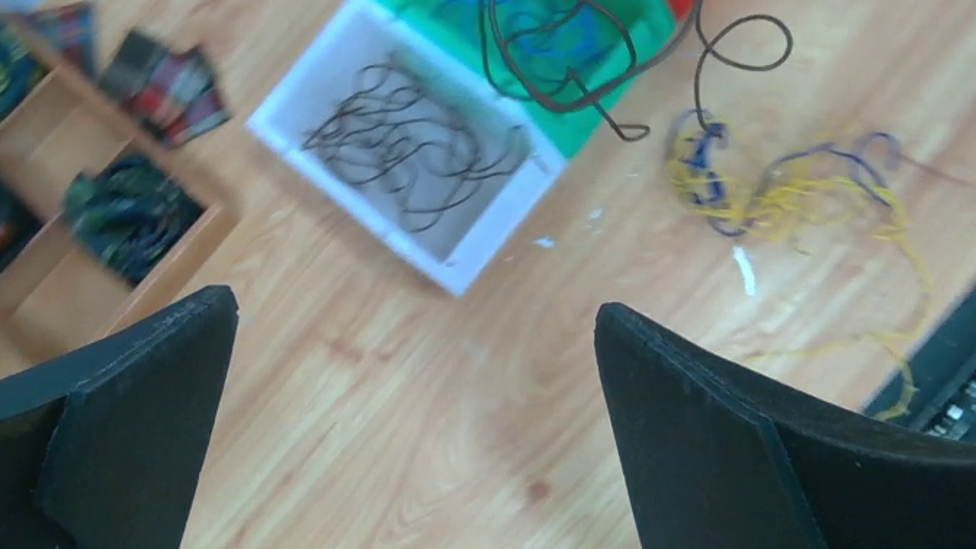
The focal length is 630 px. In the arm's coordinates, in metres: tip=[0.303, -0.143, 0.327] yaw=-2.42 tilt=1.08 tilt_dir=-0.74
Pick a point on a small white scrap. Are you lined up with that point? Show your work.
Small white scrap: at (741, 254)
Where the gripper would land, going straight down: (501, 339)
Gap right in the picture ≈ 0.166 m
Gap up in the picture ≈ 0.059 m
Picture right, in the arm's axes = (cos(yaw), sin(yaw)) = (cos(-2.42), sin(-2.42)) = (-0.751, -0.661)
Picture up, in the arm's axes = (-sin(yaw), cos(yaw)) = (0.661, -0.751)
Move = gap right × picture right + gap up × picture up = 0.166 × (-0.751, -0.661) + 0.059 × (0.661, -0.751) = (-0.086, -0.154) m
New position = tip + move = (0.303, -0.143) + (-0.086, -0.154) = (0.217, -0.297) m
Distance to move = √((-0.086)² + (-0.154)²) = 0.176 m
Lined up (within 0.02 m)? 0.176 ≥ 0.02, so no
